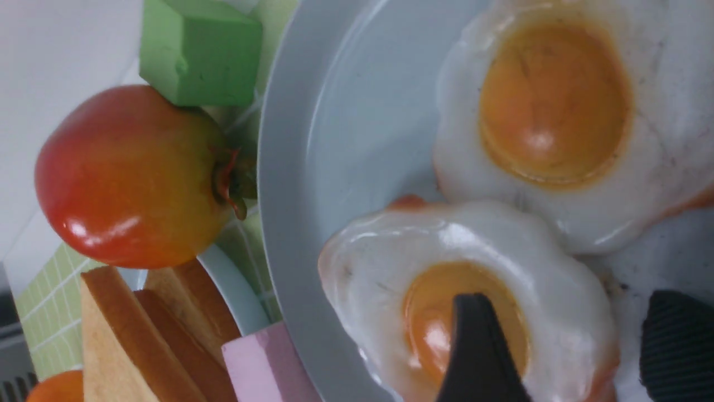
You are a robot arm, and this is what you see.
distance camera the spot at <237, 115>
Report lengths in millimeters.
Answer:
230
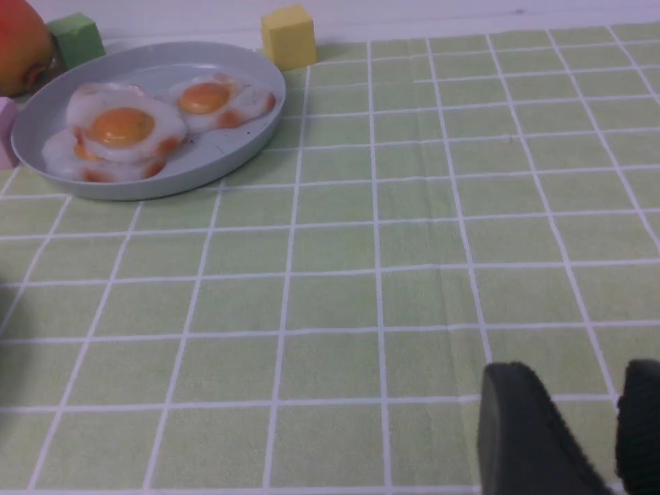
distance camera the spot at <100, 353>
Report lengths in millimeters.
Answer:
299
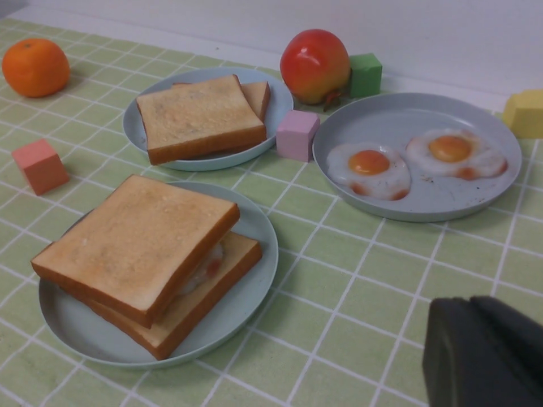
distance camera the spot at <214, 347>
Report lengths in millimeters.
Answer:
352
